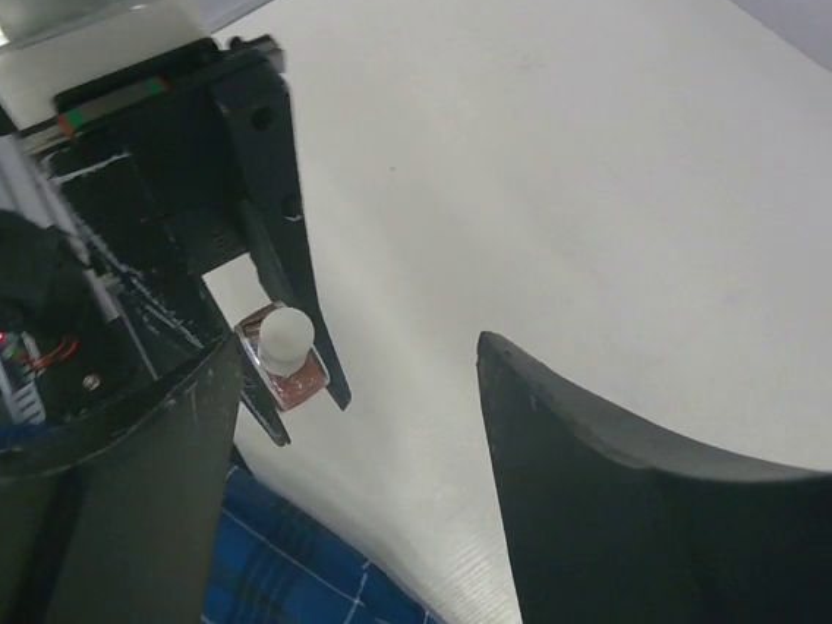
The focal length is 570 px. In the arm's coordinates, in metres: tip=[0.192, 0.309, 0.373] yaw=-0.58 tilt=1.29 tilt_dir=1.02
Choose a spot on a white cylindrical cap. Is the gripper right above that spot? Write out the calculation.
White cylindrical cap: pixel (286, 331)
Going straight down, the gripper lands at: (402, 471)
Gap right in the image ≈ -0.023 m
Gap up in the image ≈ 0.009 m
Image right, in the arm's axes = (cos(yaw), sin(yaw)) = (cos(-0.58), sin(-0.58)) = (0.836, -0.548)
Image up, in the arm's axes = (-sin(yaw), cos(yaw)) = (0.548, 0.836)
Move = gap right × image right + gap up × image up = -0.023 × (0.836, -0.548) + 0.009 × (0.548, 0.836) = (-0.014, 0.020) m
New position = tip + move = (0.192, 0.309) + (-0.014, 0.020) = (0.178, 0.329) m
Distance to move = √((-0.014)² + 0.020²) = 0.024 m
Lined up (within 0.02 m)? 0.024 ≥ 0.02, so no
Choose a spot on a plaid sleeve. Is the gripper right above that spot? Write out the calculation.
Plaid sleeve: pixel (283, 569)
Going straight down, the gripper lands at: (402, 471)
Gap right in the image ≈ -0.086 m
Gap up in the image ≈ -0.072 m
Image right, in the arm's axes = (cos(yaw), sin(yaw)) = (cos(-0.58), sin(-0.58)) = (0.836, -0.548)
Image up, in the arm's axes = (-sin(yaw), cos(yaw)) = (0.548, 0.836)
Move = gap right × image right + gap up × image up = -0.086 × (0.836, -0.548) + (-0.072) × (0.548, 0.836) = (-0.111, -0.013) m
New position = tip + move = (0.192, 0.309) + (-0.111, -0.013) = (0.081, 0.296) m
Distance to move = √((-0.111)² + (-0.013)²) = 0.112 m
Lined up (within 0.02 m)? 0.112 ≥ 0.02, so no
